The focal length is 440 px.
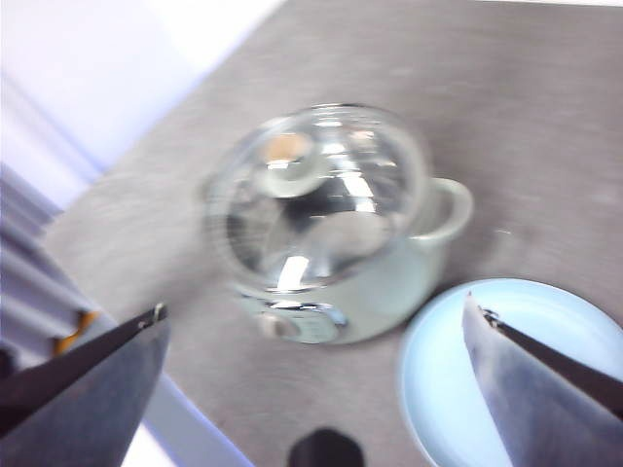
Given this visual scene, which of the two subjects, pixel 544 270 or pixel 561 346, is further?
pixel 544 270

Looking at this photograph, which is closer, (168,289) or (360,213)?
(360,213)

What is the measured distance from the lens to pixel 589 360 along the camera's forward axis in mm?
386

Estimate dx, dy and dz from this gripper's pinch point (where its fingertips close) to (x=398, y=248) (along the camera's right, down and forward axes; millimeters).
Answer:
(68, -12, 242)

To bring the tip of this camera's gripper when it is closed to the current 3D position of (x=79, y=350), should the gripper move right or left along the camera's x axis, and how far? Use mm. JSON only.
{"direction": "left", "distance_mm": 41}

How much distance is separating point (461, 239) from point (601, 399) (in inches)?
18.03

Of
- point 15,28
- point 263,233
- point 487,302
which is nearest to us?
point 487,302

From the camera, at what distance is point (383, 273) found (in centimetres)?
38.3

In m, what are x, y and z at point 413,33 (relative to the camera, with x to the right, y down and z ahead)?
(0.163, -0.345, 0.766)

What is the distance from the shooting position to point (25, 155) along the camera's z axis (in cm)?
127.2

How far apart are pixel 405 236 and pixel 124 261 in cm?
47.8

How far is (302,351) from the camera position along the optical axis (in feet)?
1.59

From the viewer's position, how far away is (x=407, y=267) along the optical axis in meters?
0.40

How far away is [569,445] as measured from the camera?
5.3cm

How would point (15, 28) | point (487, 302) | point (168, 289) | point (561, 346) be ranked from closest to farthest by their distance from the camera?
point (561, 346) < point (487, 302) < point (168, 289) < point (15, 28)

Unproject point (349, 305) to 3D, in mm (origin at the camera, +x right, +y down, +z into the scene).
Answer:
(28, 66, 395)

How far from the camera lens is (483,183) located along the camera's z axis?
1.762 feet

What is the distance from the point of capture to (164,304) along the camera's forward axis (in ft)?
1.96

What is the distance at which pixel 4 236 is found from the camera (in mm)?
1333

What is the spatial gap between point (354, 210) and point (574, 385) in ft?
1.56

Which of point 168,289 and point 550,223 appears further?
point 168,289

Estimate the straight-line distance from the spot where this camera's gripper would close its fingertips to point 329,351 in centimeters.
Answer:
35.7

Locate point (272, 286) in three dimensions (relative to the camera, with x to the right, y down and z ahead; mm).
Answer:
(-42, 49, 392)

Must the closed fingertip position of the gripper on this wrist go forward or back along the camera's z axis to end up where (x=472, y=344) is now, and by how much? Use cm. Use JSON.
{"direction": "back", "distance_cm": 3.1}

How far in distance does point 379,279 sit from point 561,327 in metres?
0.18

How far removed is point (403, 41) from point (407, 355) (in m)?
0.56

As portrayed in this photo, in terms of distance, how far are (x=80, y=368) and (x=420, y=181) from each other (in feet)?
1.17
